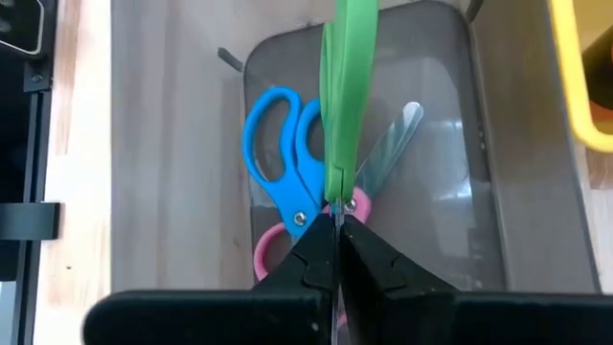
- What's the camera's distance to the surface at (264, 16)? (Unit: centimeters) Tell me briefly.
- I'd estimate 18.4 cm.
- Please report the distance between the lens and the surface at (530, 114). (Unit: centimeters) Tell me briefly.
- It's about 13.5 cm away.
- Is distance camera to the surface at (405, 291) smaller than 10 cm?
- yes
